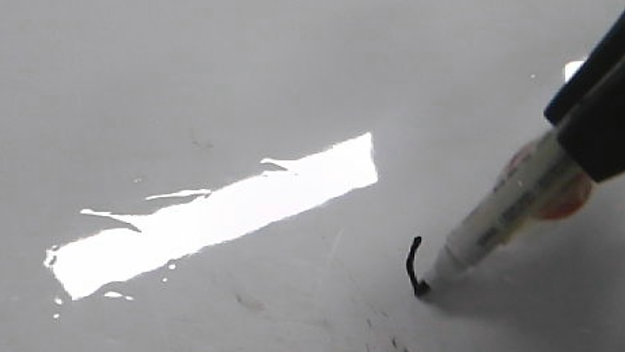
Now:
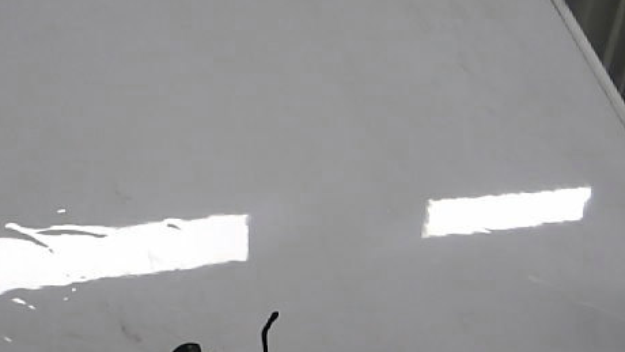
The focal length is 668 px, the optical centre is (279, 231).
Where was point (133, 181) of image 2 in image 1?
[213, 125]
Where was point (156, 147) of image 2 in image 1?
[230, 78]
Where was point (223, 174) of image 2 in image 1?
[316, 89]
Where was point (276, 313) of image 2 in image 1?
[418, 238]
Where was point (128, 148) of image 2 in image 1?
[198, 88]
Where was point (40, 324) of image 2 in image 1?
[143, 315]
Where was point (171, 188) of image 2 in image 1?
[259, 121]
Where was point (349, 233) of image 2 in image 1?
[491, 119]
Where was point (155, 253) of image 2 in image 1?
[257, 202]
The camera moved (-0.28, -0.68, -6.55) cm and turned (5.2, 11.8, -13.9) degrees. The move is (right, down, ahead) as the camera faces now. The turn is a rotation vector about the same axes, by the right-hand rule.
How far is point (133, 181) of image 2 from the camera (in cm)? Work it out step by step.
Same point in image 1: (213, 125)
Lens distortion: small
Without the rotation = (213, 125) rotated by (-5.2, -11.8, 13.9) degrees = (93, 153)
Disparity in x = 93 − 133 = -40 px
Pixels from centre = 93 − 279 = -186 px
Depth = (focal length × move right − pixels from centre × move ahead) / disparity = (668 × (-0.28) − (-186) × (-6.55)) / (-40) = (-187.04 − 1218.3) / (-40) = -1405.34 / (-40) = 35.1 cm
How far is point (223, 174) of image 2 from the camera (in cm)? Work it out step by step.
Same point in image 1: (316, 89)
Lens distortion: small
Without the rotation = (316, 89) rotated by (-5.2, -11.8, 13.9) degrees = (205, 147)
Disparity in y = 147 − 174 = -27 px
Pixels from centre = 147 − 231 = -84 px
Depth = (focal length × move down − pixels from centre × move ahead) / disparity = (668 × (-0.68) − (-84) × (-6.55)) / (-27) = (-454.24 − 550.2) / (-27) = -1004.44 / (-27) = 37.2 cm
